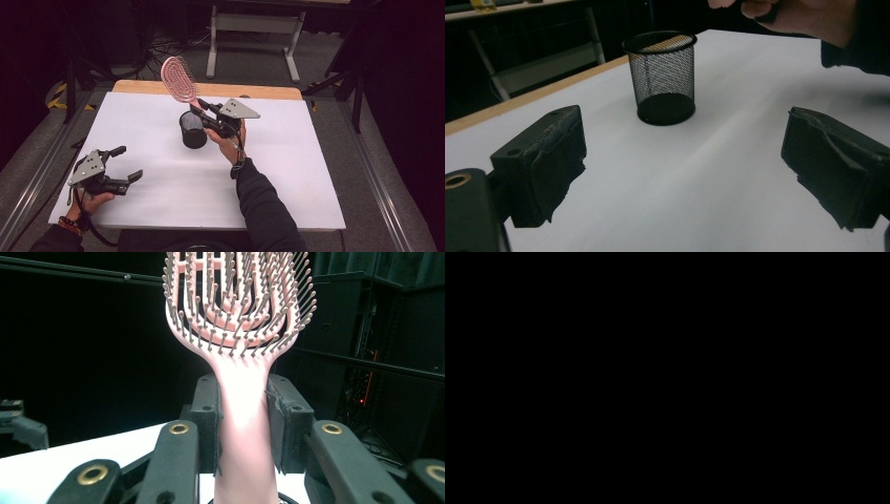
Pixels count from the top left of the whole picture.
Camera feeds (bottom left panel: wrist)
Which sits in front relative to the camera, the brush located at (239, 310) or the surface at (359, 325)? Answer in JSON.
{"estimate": "brush located at (239, 310)"}

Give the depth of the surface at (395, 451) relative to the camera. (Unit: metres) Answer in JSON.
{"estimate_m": 1.402}

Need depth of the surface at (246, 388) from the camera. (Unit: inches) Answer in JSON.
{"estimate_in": 3.6}

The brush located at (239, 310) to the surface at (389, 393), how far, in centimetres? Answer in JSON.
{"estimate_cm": 181.6}

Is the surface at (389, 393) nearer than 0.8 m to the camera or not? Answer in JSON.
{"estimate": false}

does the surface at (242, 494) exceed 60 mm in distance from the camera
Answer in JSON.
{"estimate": true}

